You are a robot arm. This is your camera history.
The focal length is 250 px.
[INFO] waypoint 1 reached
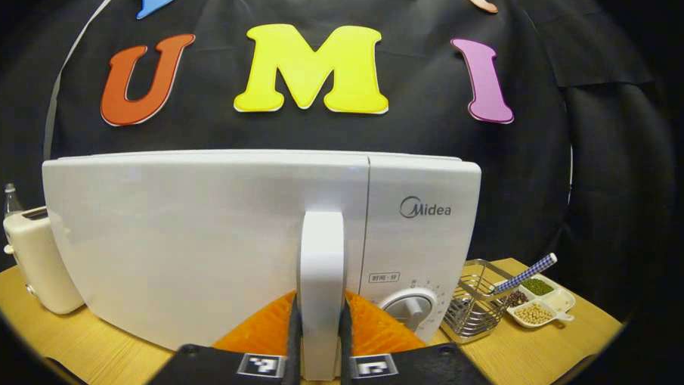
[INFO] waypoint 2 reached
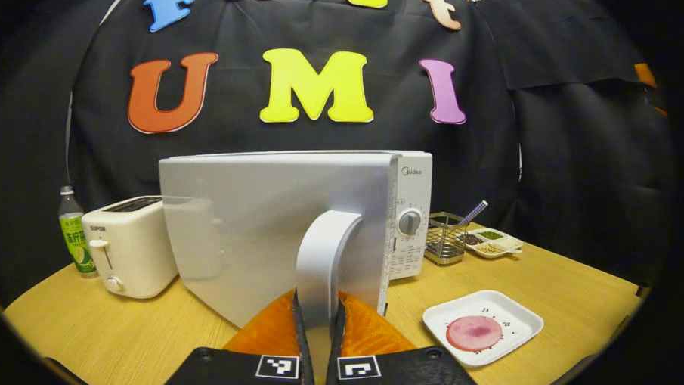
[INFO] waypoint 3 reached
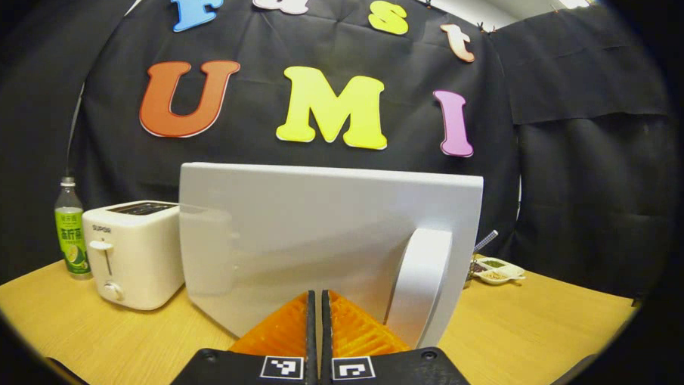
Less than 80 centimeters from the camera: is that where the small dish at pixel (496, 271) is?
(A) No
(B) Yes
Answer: (B) Yes
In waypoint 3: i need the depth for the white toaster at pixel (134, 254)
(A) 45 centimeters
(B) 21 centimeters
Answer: (B) 21 centimeters
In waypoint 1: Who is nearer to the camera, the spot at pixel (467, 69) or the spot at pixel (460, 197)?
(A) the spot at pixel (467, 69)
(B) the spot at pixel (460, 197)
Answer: (B) the spot at pixel (460, 197)
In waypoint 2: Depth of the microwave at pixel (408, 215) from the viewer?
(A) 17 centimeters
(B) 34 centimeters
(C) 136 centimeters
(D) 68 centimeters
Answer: (B) 34 centimeters
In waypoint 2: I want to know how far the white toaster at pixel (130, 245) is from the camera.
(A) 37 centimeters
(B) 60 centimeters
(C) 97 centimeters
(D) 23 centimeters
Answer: (D) 23 centimeters
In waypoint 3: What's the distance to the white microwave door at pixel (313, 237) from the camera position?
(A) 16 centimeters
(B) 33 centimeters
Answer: (A) 16 centimeters
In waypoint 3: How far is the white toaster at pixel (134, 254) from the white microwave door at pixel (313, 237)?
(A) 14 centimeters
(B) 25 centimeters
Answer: (B) 25 centimeters
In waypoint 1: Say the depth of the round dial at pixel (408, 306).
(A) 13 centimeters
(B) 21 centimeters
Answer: (A) 13 centimeters
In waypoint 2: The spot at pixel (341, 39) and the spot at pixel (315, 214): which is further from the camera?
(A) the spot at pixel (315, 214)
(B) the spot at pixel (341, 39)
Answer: (B) the spot at pixel (341, 39)
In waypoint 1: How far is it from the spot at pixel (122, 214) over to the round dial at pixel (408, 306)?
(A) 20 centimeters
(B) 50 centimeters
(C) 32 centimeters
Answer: (A) 20 centimeters
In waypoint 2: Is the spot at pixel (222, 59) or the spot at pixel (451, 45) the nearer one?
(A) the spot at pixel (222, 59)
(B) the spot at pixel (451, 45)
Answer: (A) the spot at pixel (222, 59)
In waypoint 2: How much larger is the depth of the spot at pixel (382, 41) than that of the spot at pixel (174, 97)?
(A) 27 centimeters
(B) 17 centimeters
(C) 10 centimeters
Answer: (B) 17 centimeters
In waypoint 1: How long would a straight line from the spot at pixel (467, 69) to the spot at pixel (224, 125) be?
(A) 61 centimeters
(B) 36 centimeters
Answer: (A) 61 centimeters
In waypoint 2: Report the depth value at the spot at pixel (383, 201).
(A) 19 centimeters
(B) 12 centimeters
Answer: (B) 12 centimeters
